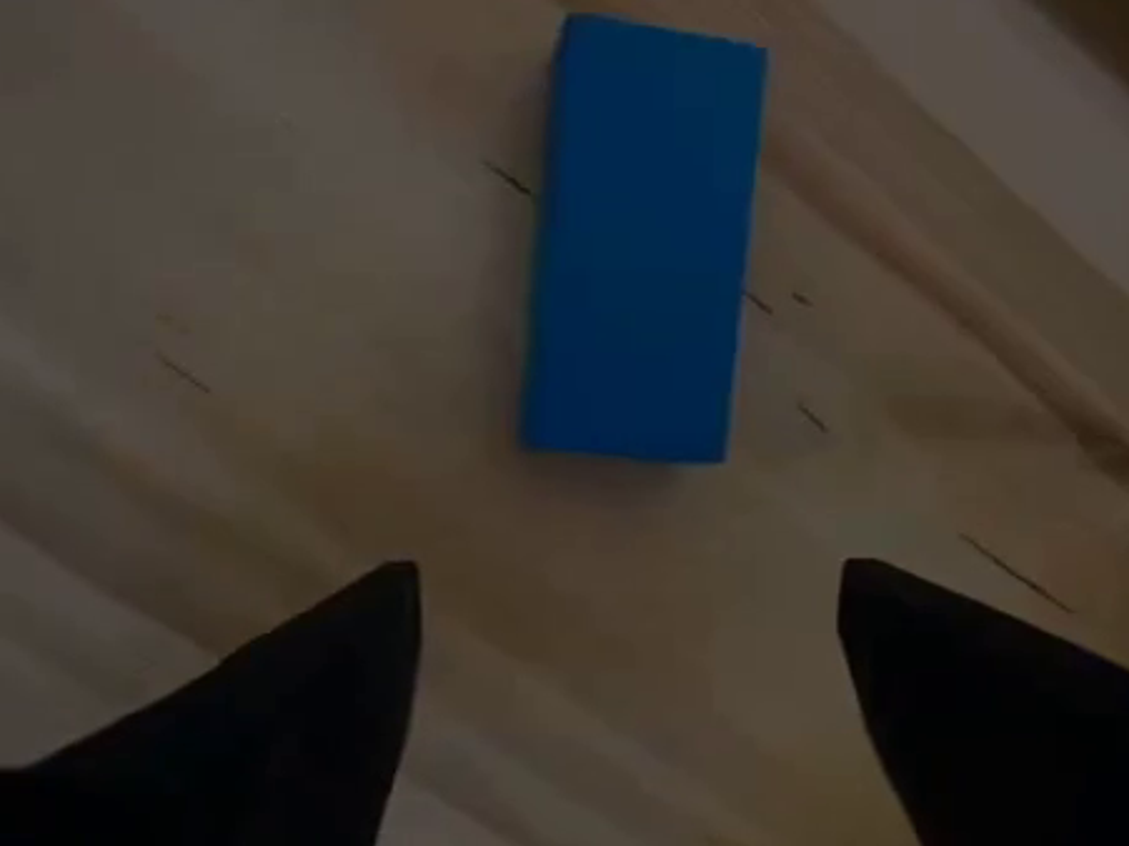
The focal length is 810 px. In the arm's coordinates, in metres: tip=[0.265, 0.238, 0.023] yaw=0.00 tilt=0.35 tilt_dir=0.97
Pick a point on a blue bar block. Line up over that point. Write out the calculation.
Blue bar block: at (647, 236)
Going straight down, the gripper lands at: (602, 564)
Gap right in the image ≈ 0.001 m
Gap up in the image ≈ 0.048 m
Image right, in the arm's axes = (cos(yaw), sin(yaw)) = (cos(0.00), sin(0.00)) = (1.000, 0.000)
Image up, in the arm's axes = (-sin(yaw), cos(yaw)) = (0.000, 1.000)
Move = gap right * image right + gap up * image up = 0.001 * (1.000, 0.000) + 0.048 * (0.000, 1.000) = (0.001, 0.048) m
New position = tip + move = (0.265, 0.238) + (0.001, 0.048) = (0.266, 0.286) m
Length of the move = sqrt(0.001^2 + 0.048^2) = 0.048 m
Lined up before moving (within 0.02 m)? 0.048 >= 0.02, so no
